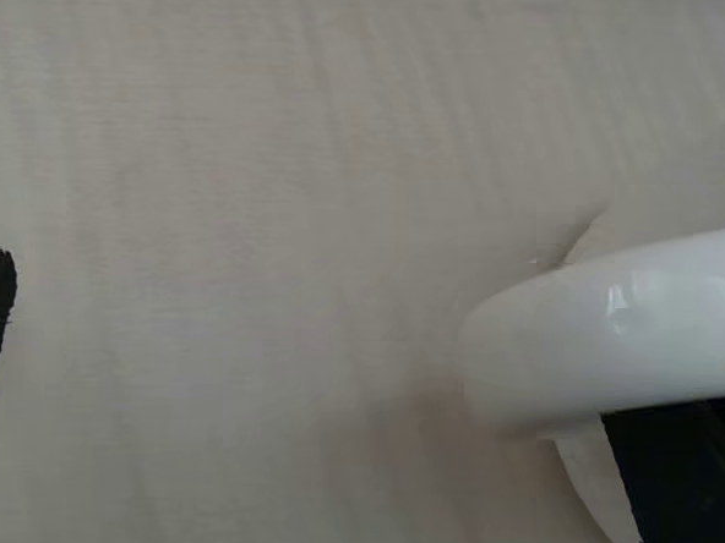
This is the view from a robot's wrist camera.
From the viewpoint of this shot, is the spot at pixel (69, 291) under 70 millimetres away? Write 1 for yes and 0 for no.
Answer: 0
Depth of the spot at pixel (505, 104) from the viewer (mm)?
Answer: ~185 millimetres
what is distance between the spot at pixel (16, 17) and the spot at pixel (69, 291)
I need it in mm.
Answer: ~59 millimetres
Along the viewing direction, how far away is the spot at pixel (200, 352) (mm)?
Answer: ~142 millimetres
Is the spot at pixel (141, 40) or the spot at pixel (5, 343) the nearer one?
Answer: The spot at pixel (5, 343)
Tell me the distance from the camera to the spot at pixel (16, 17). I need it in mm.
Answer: ~152 millimetres
